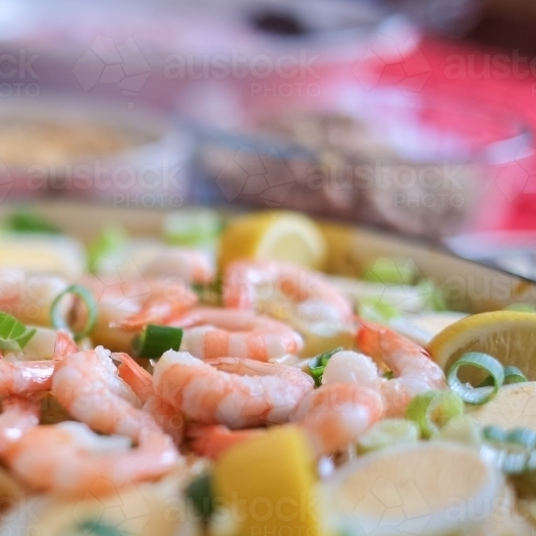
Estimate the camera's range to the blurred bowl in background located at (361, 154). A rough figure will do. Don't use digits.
twenty-six inches
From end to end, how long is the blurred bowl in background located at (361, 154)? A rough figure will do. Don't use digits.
six inches
